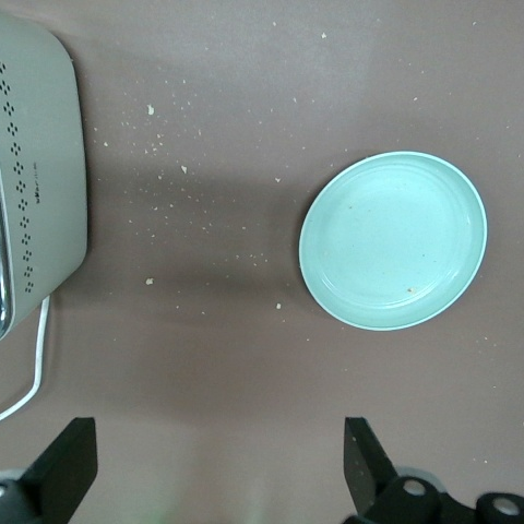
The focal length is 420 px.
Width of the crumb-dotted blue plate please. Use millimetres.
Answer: 201 mm wide.
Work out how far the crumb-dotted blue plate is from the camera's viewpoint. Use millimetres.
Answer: Looks like 465 mm.
